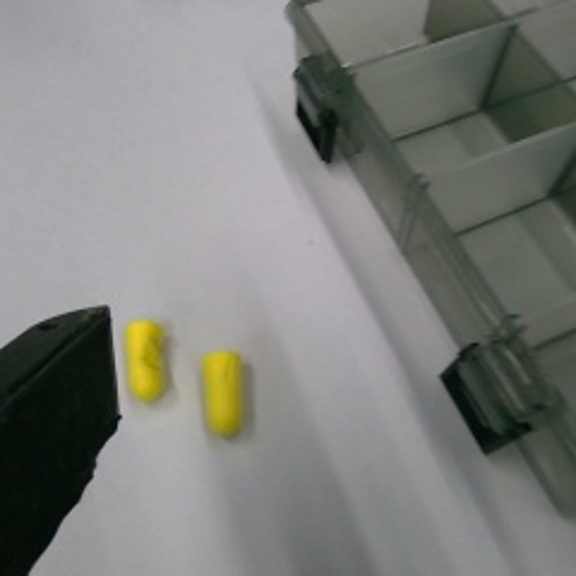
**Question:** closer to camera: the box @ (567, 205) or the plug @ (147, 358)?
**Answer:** The plug

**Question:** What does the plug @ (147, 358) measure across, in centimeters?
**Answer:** ~1.1cm

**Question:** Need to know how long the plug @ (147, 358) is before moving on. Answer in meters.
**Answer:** ~0.025m

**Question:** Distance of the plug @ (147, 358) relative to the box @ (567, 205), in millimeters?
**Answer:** ~154mm

